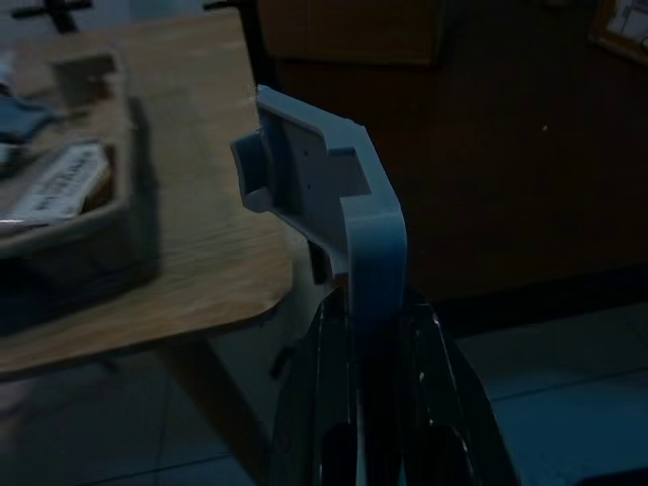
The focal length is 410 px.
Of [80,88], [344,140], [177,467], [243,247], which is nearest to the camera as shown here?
[344,140]

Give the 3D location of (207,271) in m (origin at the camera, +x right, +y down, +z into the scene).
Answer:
(-0.065, 0.016, 0.224)

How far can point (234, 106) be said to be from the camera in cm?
36.9

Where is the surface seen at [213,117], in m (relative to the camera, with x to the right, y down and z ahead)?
(-0.098, -0.107, 0.357)

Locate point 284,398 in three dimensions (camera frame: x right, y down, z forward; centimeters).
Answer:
(-0.8, 2.7, 7.2)

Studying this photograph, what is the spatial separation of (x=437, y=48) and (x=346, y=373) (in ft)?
1.502

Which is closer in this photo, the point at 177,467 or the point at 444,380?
the point at 444,380

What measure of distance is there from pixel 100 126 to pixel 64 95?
6.7cm

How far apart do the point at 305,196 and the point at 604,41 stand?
1.601 ft

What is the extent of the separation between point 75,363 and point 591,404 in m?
0.989

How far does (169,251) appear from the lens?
0.238 metres

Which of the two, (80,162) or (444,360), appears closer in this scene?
(444,360)

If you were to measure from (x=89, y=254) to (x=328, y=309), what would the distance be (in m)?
0.179

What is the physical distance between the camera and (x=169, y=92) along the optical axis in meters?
0.403

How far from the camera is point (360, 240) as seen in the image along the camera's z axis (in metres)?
0.078

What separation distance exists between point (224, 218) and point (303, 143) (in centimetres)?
14.4

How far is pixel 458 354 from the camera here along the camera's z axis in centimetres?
7.4

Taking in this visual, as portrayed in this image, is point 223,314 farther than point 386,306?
Yes

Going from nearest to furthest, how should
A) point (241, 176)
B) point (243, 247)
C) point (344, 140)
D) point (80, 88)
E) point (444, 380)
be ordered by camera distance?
point (444, 380) < point (344, 140) < point (241, 176) < point (243, 247) < point (80, 88)

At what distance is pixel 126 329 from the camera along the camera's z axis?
0.658ft

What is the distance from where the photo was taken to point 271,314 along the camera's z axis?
20.4cm

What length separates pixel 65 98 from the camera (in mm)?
359

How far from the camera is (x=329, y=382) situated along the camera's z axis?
0.072 metres
